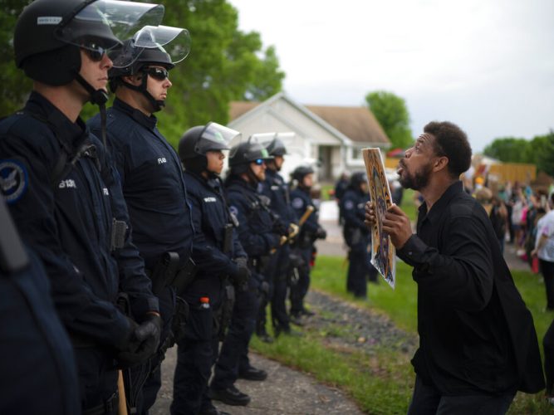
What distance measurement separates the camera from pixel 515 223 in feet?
65.1

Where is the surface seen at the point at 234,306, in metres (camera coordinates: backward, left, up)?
(-6.34, 0.44, -1.04)

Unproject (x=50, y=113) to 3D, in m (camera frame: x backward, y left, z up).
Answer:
(-2.54, 0.95, 0.40)

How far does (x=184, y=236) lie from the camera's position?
4048mm

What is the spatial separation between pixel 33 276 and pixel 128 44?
2.66m

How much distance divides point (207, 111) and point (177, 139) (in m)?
5.95

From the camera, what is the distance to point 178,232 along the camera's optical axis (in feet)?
13.1

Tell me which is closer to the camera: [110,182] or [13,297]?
[13,297]

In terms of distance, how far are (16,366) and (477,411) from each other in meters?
2.56

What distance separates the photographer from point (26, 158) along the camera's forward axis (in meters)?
2.28

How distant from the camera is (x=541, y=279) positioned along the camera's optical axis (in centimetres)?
1366

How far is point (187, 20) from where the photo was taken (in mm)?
22163

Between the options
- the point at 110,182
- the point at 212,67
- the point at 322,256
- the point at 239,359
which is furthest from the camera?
the point at 212,67

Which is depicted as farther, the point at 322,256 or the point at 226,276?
the point at 322,256

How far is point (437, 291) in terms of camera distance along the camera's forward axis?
2.96 meters

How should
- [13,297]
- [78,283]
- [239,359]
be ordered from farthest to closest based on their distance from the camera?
[239,359] → [78,283] → [13,297]

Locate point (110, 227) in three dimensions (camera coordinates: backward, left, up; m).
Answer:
(-2.75, 0.75, -0.09)

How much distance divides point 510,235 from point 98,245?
2074cm

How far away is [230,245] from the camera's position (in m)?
5.34

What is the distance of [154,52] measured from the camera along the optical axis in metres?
4.05

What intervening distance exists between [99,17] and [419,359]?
2.45 m

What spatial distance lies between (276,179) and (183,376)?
4.86 m

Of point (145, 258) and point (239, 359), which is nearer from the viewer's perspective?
point (145, 258)
